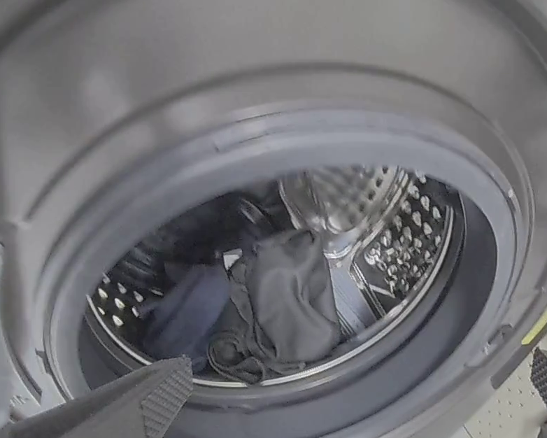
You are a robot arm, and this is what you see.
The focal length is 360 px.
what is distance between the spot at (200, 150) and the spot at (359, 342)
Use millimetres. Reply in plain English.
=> Straight line: 324 millimetres.
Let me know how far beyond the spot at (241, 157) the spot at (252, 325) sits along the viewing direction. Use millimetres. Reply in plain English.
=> 254 millimetres.
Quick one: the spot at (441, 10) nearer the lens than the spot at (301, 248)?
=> Yes.
